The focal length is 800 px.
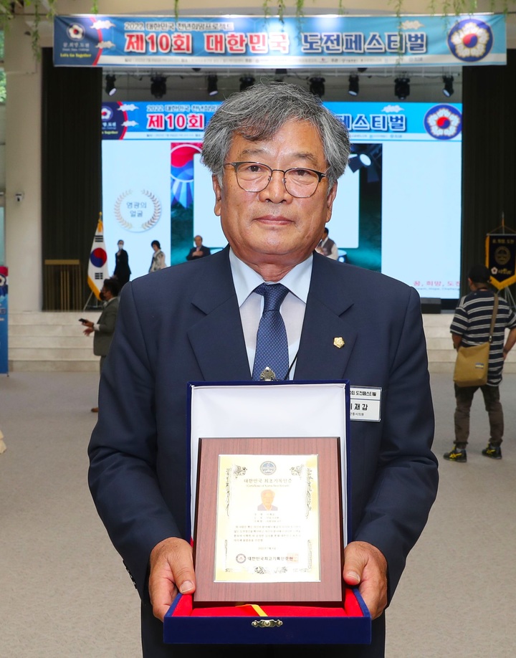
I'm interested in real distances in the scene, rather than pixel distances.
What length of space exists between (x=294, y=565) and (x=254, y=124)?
0.73m

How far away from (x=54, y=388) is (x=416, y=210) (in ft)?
27.7

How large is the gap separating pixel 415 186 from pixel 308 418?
1539cm

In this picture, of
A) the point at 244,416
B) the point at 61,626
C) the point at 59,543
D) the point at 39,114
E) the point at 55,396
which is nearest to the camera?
the point at 244,416

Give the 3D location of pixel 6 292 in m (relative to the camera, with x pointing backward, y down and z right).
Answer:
(-11.98, -0.55, -3.77)

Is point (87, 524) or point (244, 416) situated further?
point (87, 524)

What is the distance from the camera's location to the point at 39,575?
12.5 ft

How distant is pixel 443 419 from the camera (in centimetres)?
831

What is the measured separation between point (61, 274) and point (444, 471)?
38.2 ft

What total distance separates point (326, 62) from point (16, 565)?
8.81 metres

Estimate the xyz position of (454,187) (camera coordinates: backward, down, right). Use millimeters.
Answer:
(-16125, -2853, 3951)

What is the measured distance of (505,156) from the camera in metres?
16.3

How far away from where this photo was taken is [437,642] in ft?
10.2

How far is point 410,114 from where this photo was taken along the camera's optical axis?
1592 cm

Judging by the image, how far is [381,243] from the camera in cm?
1598

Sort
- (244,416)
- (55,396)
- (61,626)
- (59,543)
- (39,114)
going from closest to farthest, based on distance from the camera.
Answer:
(244,416)
(61,626)
(59,543)
(55,396)
(39,114)

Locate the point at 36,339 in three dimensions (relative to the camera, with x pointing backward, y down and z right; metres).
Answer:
(-13.93, 0.18, -3.85)

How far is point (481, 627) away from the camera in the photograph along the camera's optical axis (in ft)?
10.6

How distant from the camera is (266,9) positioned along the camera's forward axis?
10.4 meters

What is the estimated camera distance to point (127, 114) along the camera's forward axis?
16.1m

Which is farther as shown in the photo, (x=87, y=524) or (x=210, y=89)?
(x=210, y=89)

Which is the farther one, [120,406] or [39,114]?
[39,114]

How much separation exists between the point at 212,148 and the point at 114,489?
2.07 feet
